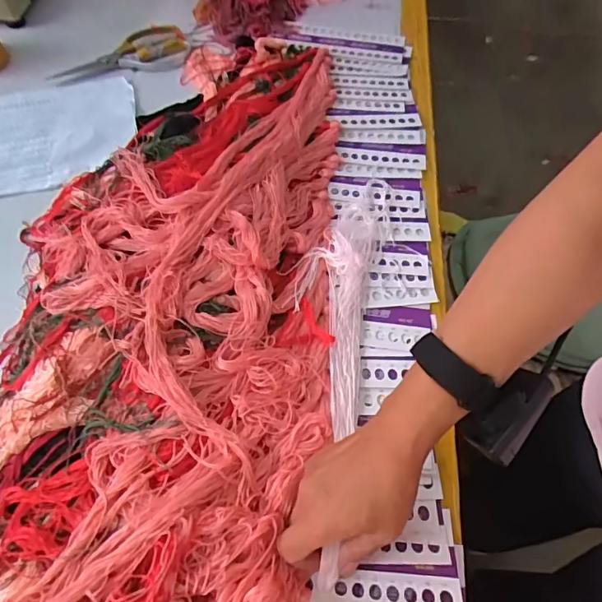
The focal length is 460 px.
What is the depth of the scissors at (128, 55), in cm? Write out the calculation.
Edges: (49, 77), (185, 60)
Actual size across the line of sight ≈ 21.5 cm
Size in pixels = √((185 − 49)² + (77 − 60)²) = 137 px
Distance = focal length × actual size ÷ size in pixels = 460 × 21.5 ÷ 137 = 72.2 cm
